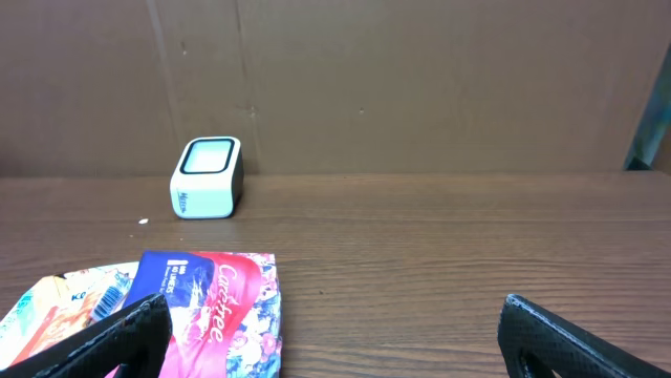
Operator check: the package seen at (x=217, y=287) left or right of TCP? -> Left
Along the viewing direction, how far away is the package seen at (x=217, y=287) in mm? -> 274 mm
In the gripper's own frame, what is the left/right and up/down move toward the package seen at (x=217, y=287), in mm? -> Left 94 mm; down 116 mm
